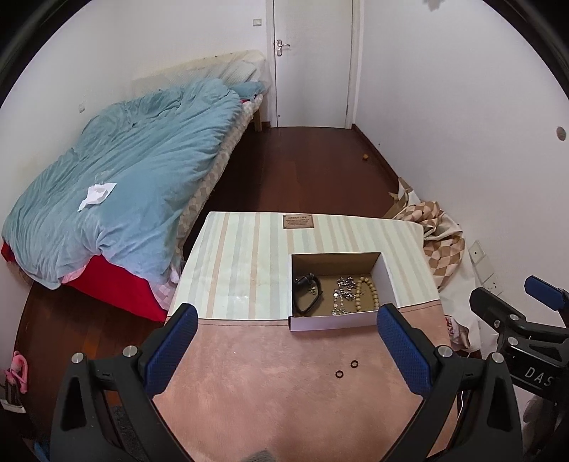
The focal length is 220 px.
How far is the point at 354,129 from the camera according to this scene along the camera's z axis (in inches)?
86.08

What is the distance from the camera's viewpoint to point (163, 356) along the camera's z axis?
0.069m

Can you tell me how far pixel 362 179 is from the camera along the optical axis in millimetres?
1497

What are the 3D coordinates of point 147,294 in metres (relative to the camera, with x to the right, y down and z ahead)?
(-0.380, 0.145, 0.499)

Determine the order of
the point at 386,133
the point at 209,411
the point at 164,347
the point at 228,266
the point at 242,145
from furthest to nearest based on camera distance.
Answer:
the point at 242,145
the point at 386,133
the point at 228,266
the point at 209,411
the point at 164,347

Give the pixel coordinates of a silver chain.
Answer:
(343, 290)

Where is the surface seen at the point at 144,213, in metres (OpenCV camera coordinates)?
(-0.309, -0.061, 0.403)

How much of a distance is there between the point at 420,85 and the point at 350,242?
119.6cm

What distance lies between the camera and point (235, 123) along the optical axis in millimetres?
1099

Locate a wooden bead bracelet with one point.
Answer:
(368, 293)

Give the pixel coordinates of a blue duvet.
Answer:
(125, 178)

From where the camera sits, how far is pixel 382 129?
5.009ft

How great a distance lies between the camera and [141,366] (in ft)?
0.186

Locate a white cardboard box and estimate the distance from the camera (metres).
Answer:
(388, 277), 0.350 metres

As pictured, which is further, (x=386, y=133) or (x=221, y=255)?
(x=386, y=133)

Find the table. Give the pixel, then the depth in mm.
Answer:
[242,256], 472 mm

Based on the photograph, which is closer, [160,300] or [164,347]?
[164,347]

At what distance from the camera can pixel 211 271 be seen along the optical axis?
0.444 metres

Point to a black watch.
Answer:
(308,293)

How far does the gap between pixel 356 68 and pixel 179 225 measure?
2334 mm

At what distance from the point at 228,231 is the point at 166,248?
15.8cm

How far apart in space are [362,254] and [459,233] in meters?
0.650

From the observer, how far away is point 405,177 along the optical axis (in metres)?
1.285
